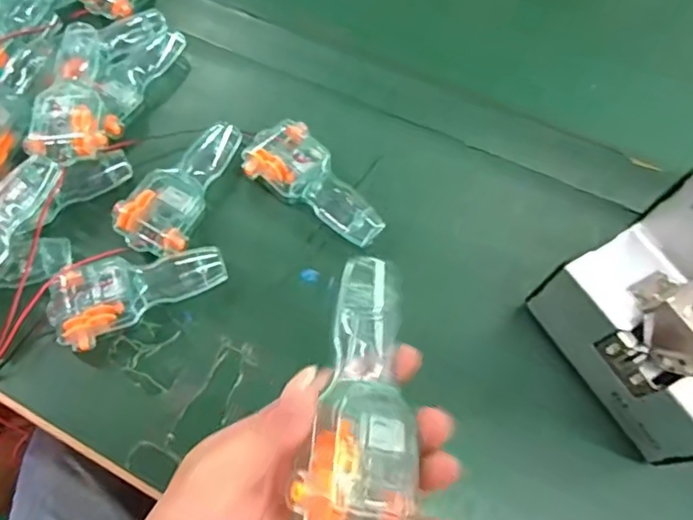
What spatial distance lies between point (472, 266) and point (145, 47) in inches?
13.39

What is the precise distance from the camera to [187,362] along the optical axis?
403mm

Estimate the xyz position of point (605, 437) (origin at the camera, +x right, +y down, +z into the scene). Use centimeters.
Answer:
(16.6, 11.5, 40.9)

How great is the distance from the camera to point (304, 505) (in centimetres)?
23.6

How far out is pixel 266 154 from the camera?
45.0 centimetres

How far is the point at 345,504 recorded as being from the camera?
0.793ft

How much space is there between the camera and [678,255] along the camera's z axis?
383 millimetres

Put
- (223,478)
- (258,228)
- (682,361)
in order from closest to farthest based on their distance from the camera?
(223,478), (682,361), (258,228)

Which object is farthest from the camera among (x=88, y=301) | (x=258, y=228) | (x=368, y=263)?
(x=258, y=228)

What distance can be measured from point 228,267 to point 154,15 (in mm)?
255

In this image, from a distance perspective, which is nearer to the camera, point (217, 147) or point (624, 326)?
point (624, 326)

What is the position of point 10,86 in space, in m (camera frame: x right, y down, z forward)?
(-0.264, -0.136, 0.421)

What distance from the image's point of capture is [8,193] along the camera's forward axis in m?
0.393

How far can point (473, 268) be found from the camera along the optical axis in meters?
0.465

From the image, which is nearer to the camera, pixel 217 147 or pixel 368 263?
pixel 368 263

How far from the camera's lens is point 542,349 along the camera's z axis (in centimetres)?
43.0

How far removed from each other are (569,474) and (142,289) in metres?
0.308

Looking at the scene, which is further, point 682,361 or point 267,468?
point 682,361

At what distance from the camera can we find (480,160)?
48.6cm

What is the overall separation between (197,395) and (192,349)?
0.032m

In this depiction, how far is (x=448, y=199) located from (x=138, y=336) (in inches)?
10.39

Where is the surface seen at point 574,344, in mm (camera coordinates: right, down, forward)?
(151, 56, 416)

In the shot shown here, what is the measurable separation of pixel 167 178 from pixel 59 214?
0.088 metres
